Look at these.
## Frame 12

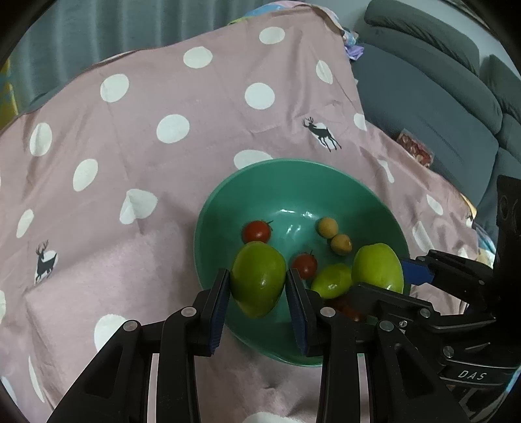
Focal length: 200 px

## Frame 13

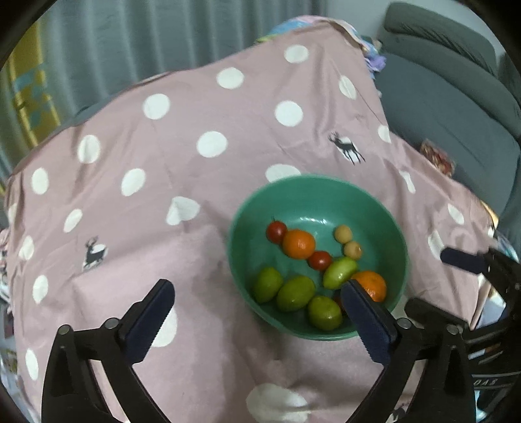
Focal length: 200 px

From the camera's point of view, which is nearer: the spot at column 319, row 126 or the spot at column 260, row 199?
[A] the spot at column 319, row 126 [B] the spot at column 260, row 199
[B] the spot at column 260, row 199

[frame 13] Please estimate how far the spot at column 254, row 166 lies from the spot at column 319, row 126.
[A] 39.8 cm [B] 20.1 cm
[B] 20.1 cm

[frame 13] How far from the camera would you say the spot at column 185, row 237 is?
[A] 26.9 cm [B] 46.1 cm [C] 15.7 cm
[A] 26.9 cm

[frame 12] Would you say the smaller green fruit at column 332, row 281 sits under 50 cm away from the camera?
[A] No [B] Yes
[B] Yes

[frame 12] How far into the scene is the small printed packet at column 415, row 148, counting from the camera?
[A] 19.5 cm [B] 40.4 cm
[B] 40.4 cm

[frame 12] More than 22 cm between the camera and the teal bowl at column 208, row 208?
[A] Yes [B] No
[B] No

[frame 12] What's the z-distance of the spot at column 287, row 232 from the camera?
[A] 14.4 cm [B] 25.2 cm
[B] 25.2 cm

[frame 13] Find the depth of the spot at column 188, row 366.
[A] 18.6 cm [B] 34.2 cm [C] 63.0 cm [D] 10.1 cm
[A] 18.6 cm

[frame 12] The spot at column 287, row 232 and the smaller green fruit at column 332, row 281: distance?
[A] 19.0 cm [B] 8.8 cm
[B] 8.8 cm

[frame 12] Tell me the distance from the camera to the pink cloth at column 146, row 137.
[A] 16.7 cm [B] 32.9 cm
[B] 32.9 cm

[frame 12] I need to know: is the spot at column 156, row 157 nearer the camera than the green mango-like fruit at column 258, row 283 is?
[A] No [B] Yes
[A] No

